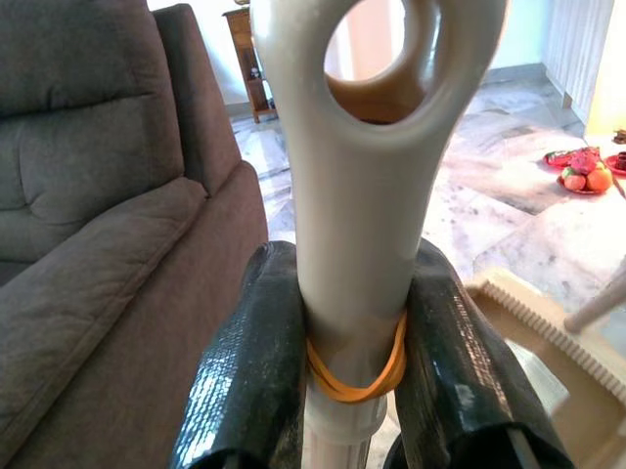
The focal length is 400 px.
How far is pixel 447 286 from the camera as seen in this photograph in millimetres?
69

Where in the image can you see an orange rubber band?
[354,394]

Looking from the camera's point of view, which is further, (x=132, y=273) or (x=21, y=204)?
(x=21, y=204)

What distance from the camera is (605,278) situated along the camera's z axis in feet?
3.620

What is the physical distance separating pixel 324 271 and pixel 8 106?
3.407ft

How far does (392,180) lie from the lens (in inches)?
2.27

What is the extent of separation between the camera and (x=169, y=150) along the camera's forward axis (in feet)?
2.730

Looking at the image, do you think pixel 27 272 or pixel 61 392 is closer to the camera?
pixel 61 392

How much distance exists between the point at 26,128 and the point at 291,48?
100.4 cm

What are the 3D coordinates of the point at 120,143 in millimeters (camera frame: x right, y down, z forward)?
(-393, -185, 797)

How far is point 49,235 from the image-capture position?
86.3 cm

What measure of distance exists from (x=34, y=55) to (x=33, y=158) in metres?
0.205

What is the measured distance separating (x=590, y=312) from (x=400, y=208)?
476 mm

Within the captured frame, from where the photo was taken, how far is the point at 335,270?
0.063 meters

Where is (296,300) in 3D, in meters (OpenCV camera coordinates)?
(-0.003, 0.011, 0.069)

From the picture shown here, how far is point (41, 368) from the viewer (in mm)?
493

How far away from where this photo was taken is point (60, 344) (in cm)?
52.2
